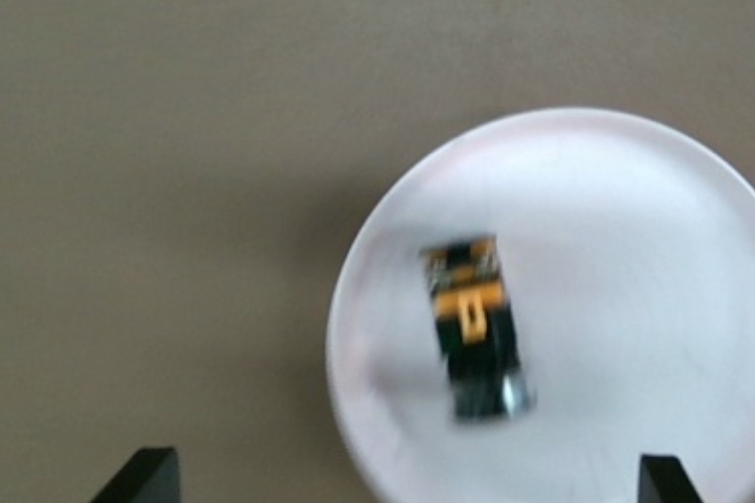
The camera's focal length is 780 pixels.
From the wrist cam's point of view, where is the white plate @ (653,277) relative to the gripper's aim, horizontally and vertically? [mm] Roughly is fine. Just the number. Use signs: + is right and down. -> 85, -8
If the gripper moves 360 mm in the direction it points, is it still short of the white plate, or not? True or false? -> false
